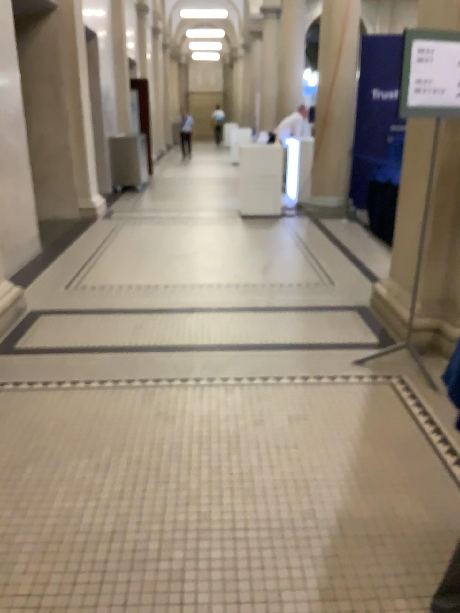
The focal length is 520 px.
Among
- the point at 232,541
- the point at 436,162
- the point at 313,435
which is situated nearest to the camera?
the point at 232,541

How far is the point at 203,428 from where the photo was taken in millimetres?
2508

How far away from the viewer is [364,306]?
4.08 metres

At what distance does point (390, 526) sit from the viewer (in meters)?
1.91

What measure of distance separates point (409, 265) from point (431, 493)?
1.56 m

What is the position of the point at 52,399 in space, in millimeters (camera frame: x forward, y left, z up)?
(2764, 940, -534)

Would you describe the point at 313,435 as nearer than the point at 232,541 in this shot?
No

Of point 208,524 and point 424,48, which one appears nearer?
point 208,524

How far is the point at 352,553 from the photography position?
1795 mm

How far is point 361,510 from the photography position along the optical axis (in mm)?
1992

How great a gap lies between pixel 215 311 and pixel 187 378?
43.0 inches

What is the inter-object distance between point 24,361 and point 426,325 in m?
2.55

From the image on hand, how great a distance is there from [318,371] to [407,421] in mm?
655

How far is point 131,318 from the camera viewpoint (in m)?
3.87

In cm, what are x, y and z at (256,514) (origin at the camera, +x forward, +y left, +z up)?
(197, -10, -82)

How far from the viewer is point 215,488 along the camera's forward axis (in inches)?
82.8

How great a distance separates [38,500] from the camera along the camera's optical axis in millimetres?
2043

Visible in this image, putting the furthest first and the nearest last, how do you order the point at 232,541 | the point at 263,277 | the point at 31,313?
1. the point at 263,277
2. the point at 31,313
3. the point at 232,541

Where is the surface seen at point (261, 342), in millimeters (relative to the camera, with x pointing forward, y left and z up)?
(3461, -215, -285)

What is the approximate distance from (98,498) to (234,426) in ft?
2.43

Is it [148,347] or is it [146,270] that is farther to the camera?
[146,270]

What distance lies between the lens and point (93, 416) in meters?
2.61

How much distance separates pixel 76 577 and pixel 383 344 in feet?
7.67
